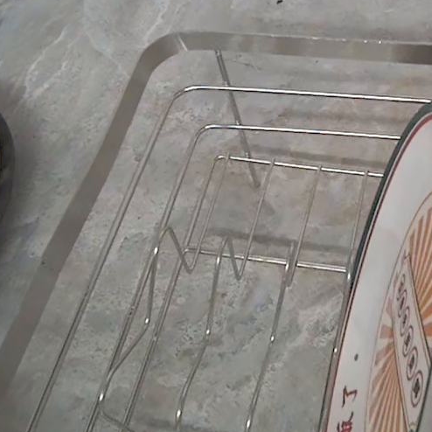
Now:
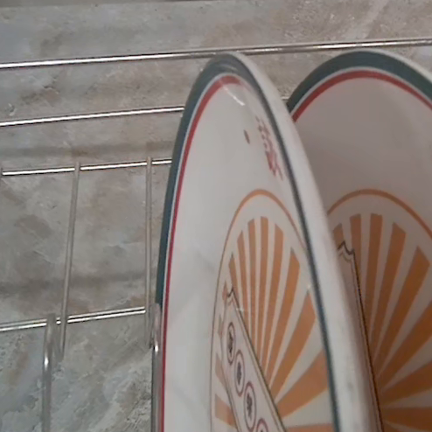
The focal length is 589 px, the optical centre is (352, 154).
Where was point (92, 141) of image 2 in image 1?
[306, 153]
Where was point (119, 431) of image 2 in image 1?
[305, 349]
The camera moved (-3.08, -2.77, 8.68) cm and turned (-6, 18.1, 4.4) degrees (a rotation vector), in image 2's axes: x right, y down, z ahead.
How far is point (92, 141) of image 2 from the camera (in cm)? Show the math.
Match in image 1: (306, 153)
Lens distortion: small
Corrected for the turn = (306, 153) rotated by (6, -18.1, -4.4) degrees = (104, 100)
Shift in y = 100 - 141 = -41 px
Pixels from centre = 100 - 154 = -54 px
Depth = (focal length · move down - pixels from centre · move ahead) / shift = (589 · (-2.77) - (-54) · 8.68) / (-41) = (-1631.53 - (-468.72)) / (-41) = -1162.81 / (-41) = 28.4 cm
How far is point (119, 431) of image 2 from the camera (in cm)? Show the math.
Match in image 1: (305, 349)
Lens distortion: small, but non-square pixels can throw off triangulation
Depth by eye ≈ 23.5 cm
